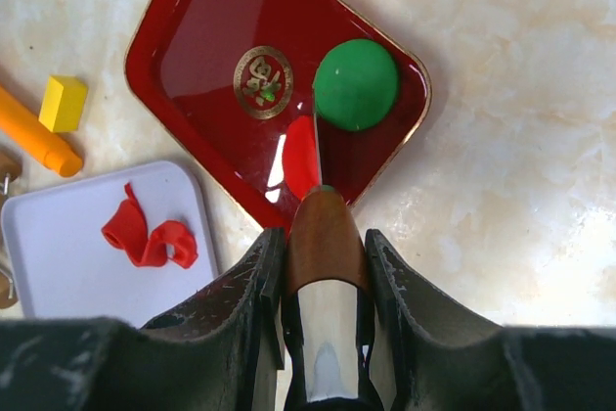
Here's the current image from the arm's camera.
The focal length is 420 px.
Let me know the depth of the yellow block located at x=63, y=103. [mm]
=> The estimated depth of the yellow block located at x=63, y=103 from the camera is 405 millimeters.
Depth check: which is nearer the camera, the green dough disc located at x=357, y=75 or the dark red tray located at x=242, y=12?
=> Between the green dough disc located at x=357, y=75 and the dark red tray located at x=242, y=12, the one closer to the camera is the green dough disc.
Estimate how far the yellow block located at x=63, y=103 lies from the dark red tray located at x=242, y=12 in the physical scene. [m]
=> The direct distance between the dark red tray located at x=242, y=12 and the yellow block located at x=63, y=103 works out to 0.21 meters.
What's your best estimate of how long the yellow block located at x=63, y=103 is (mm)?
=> Physically, the yellow block located at x=63, y=103 is about 56 millimeters in length.
